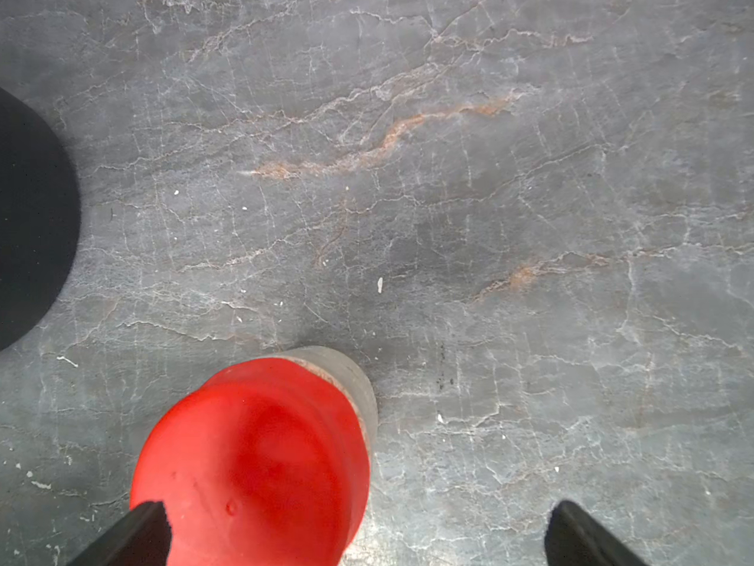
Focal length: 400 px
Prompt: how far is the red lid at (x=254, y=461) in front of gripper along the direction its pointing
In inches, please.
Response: 0.7 inches.

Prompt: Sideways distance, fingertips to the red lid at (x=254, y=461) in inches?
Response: Left 1.2 inches.

